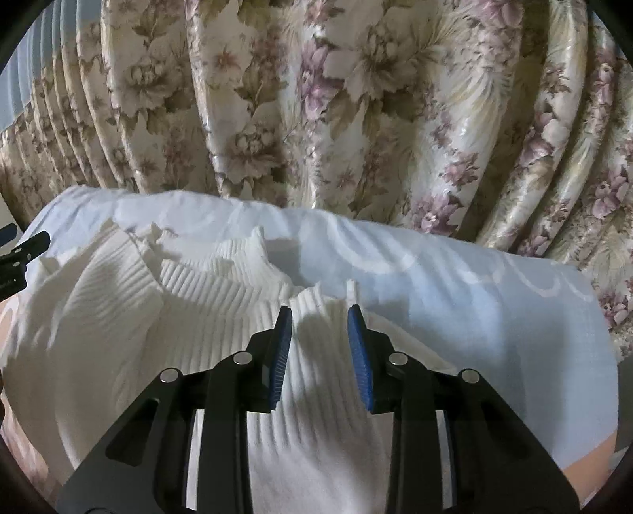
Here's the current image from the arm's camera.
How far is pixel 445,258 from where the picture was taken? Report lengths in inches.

about 7.9 inches

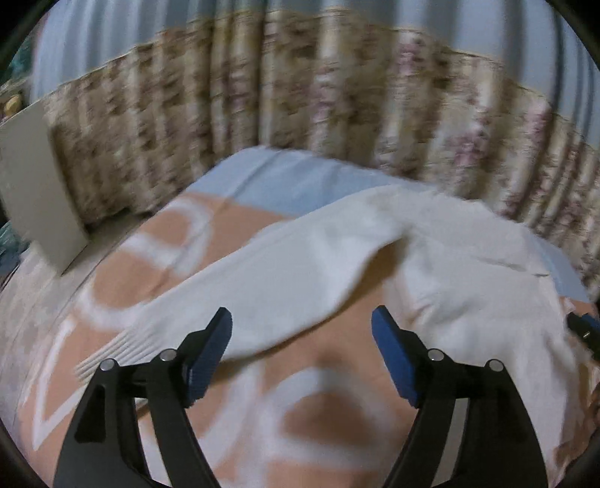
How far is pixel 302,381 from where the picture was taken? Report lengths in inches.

about 6.1 inches

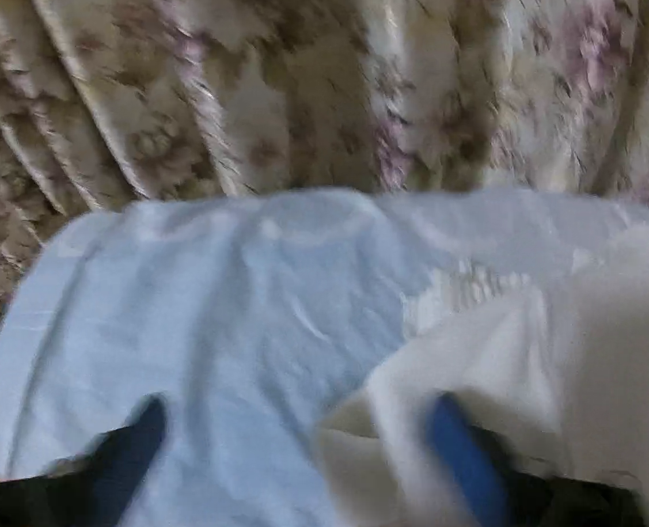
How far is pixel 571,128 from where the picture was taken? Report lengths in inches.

about 12.7 inches

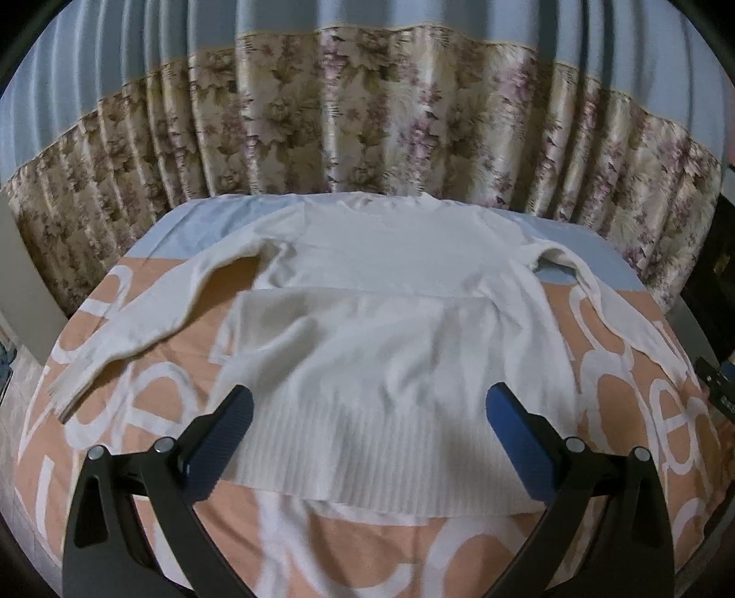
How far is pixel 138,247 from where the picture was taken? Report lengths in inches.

about 15.7 inches

